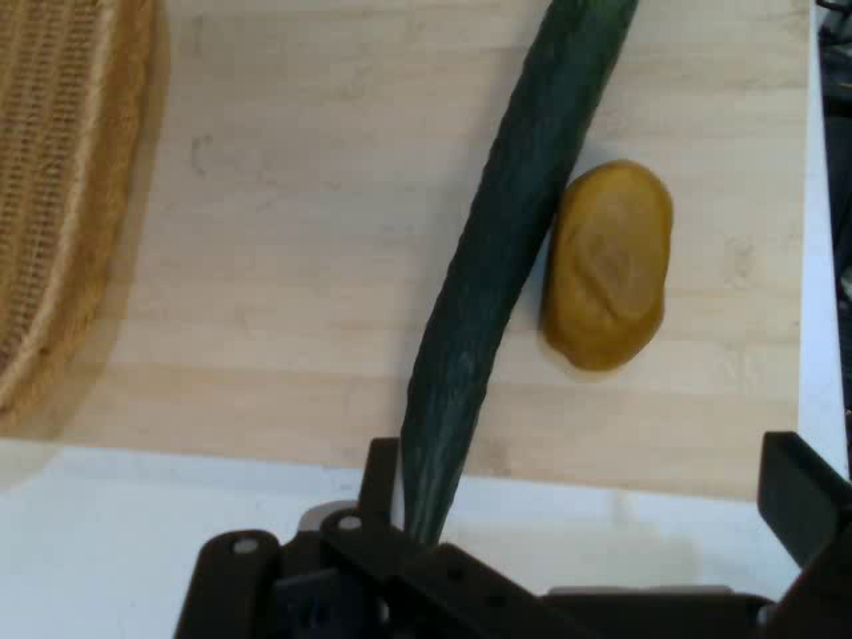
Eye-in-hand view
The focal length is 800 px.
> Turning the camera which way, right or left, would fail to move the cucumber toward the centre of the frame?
left
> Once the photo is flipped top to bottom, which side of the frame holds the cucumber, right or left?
right
